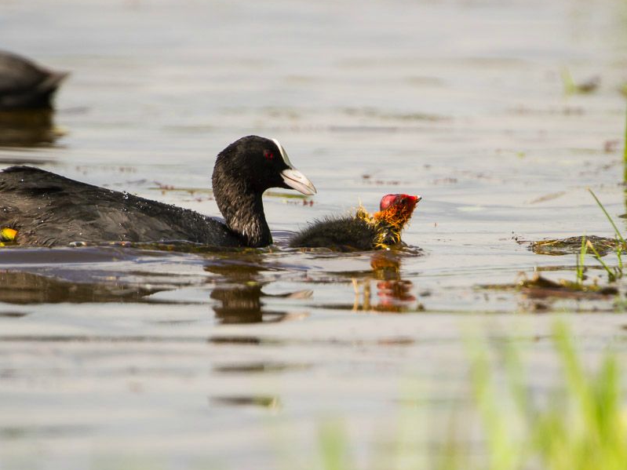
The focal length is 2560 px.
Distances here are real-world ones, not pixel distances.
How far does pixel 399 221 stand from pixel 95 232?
229 cm

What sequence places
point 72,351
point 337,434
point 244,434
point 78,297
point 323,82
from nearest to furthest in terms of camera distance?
point 337,434 < point 244,434 < point 72,351 < point 78,297 < point 323,82

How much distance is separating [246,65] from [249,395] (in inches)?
986

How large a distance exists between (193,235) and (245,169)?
1.29 m

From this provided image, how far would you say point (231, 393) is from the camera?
30.1ft

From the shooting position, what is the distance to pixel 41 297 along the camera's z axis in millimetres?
12222

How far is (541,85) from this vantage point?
31669 mm

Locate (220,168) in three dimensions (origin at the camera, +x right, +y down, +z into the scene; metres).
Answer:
(-0.60, -0.43, 16.32)

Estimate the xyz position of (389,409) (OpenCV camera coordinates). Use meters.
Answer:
(0.27, 0.61, 8.92)

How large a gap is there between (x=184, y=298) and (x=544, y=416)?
489 cm

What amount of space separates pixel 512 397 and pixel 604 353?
2120mm

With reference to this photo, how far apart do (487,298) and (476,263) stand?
2.05 metres

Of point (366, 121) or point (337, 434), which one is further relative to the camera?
point (366, 121)

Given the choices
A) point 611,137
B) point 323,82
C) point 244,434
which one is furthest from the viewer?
point 323,82

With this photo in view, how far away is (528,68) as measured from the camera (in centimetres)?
3437

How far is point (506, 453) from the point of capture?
6764mm

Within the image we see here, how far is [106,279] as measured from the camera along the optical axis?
13.1 metres

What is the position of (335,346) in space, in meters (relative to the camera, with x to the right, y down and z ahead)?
(0.09, 0.46, 10.61)

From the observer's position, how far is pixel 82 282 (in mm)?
12989

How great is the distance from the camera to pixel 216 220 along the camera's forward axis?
16.3m

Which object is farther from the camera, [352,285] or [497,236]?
[497,236]

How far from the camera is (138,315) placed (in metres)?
11.5
